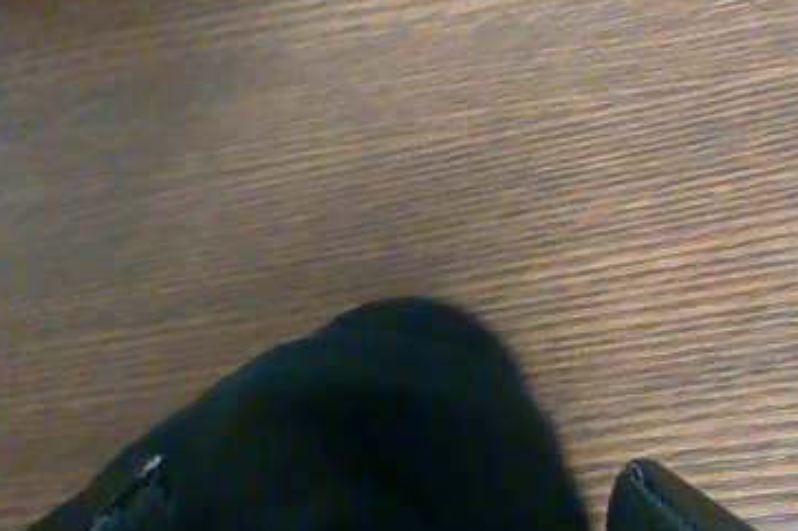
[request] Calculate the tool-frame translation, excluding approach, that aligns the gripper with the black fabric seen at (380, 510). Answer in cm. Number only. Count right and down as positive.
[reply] -0.2, 2.2
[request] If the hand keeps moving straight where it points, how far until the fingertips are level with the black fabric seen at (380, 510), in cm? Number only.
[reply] 1.9
